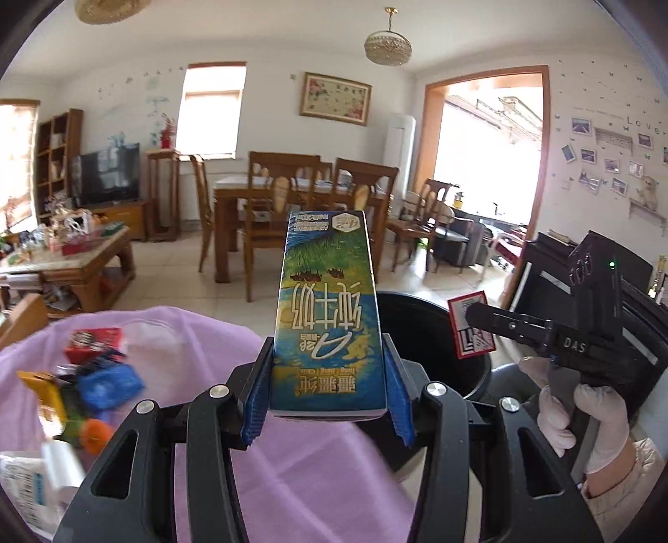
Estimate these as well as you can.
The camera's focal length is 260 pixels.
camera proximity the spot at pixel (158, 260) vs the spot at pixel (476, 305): spot at pixel (476, 305)
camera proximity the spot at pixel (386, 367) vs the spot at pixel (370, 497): spot at pixel (386, 367)
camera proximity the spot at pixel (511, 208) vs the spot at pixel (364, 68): spot at pixel (364, 68)
